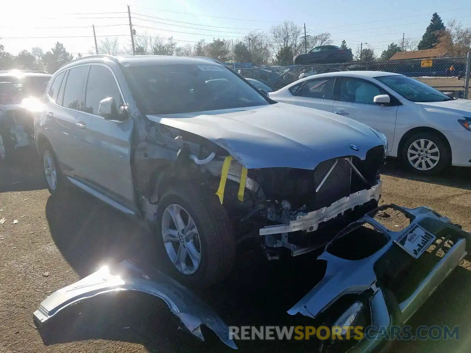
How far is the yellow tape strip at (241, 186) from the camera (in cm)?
253.3
